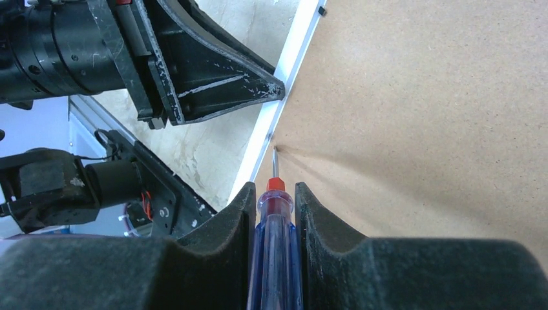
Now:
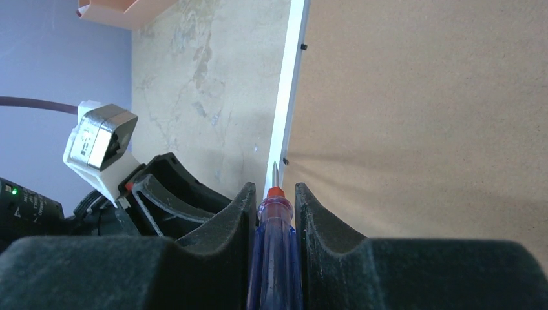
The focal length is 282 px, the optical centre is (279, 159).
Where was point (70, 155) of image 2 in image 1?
moved
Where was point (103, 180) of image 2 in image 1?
moved
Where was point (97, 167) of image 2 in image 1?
moved
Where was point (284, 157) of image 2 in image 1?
[321, 7]
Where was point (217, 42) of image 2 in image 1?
out of view
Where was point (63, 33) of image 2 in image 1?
out of view
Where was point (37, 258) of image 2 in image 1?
on the gripper
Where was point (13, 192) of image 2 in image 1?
out of view
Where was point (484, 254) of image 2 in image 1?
on the gripper
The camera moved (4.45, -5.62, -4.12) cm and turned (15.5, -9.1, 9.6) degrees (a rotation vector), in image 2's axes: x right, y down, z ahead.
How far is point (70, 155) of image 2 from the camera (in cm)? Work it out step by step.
Match in image 1: it moved, so can't triangulate
Depth by eye: about 20.3 cm
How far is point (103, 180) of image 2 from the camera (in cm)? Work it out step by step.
Match in image 1: it moved, so can't triangulate
Depth by eye: about 21.2 cm
